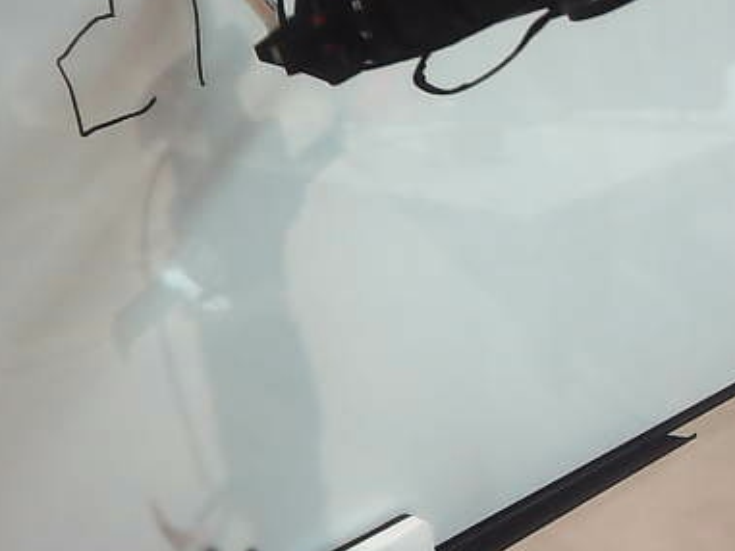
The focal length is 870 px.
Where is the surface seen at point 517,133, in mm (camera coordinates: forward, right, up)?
(744, 127, 120)

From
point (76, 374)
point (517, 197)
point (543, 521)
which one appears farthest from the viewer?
point (543, 521)

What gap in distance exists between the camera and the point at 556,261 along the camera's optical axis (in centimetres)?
80.5

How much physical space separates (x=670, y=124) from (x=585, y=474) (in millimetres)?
349

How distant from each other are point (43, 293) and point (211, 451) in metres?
0.17

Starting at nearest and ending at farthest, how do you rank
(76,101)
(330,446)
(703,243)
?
1. (76,101)
2. (330,446)
3. (703,243)

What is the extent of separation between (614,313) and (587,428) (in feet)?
0.38

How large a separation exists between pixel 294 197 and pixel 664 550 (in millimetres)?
1463

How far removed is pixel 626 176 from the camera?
2.736 ft

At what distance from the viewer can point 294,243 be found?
25.19 inches

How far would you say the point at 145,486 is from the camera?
2.008ft

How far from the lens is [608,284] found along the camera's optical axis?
85.2 centimetres

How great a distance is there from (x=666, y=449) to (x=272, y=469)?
465 mm

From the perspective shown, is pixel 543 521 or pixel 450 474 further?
pixel 543 521

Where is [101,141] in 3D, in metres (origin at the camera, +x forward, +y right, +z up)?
(0.541, -0.168, 0.085)

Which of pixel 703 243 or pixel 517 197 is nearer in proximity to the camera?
pixel 517 197

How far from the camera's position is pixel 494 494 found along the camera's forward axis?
822mm

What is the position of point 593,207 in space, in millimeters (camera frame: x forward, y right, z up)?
(817, 206, 63)

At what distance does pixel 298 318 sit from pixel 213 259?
0.285 feet

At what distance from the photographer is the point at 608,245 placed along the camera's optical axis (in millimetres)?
840

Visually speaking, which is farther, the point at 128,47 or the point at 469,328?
the point at 469,328

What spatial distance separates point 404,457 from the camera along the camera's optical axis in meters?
0.75

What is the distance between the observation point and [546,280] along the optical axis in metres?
0.80
